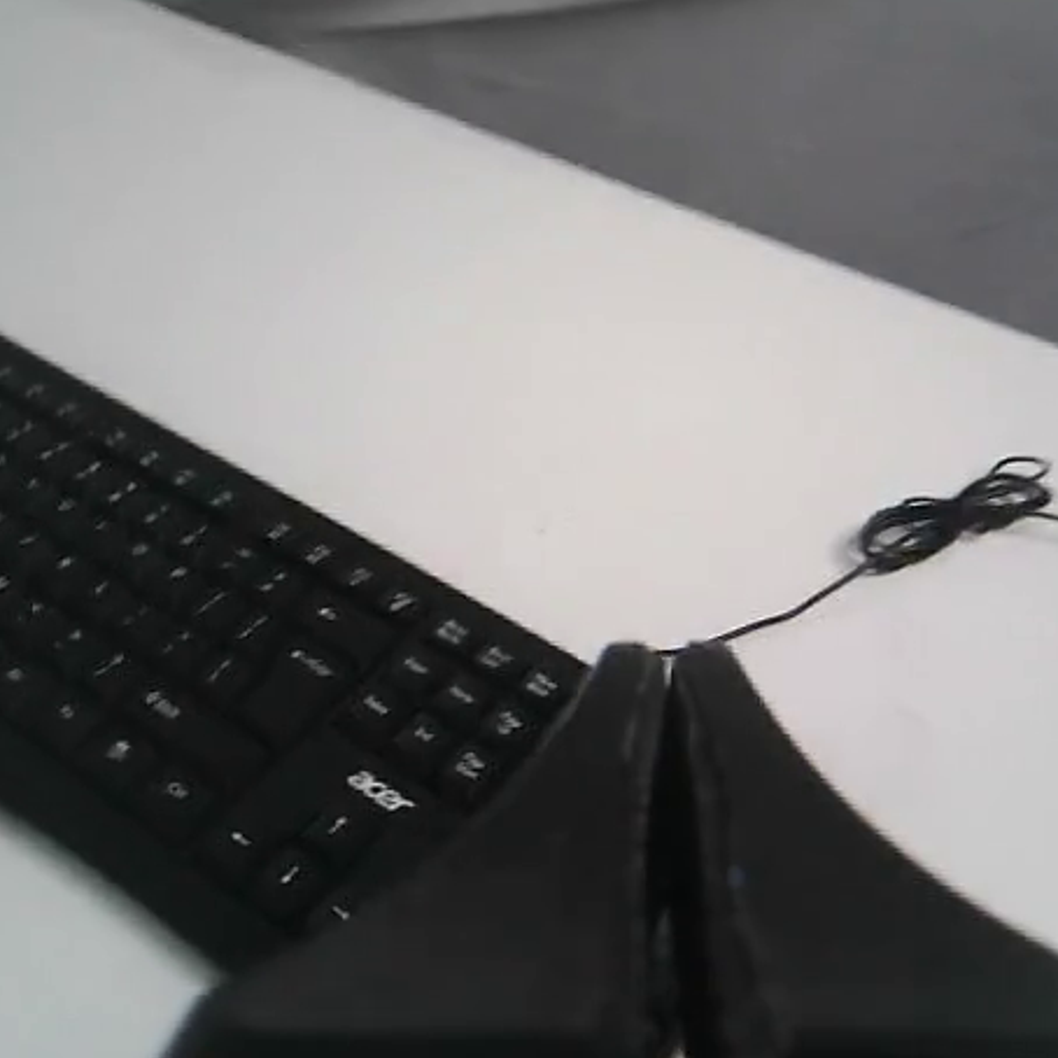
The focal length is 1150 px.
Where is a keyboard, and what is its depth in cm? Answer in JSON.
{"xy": [250, 714], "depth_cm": 36.7}
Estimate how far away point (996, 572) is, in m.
0.504
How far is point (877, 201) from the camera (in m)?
1.145
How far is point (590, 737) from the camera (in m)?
0.093
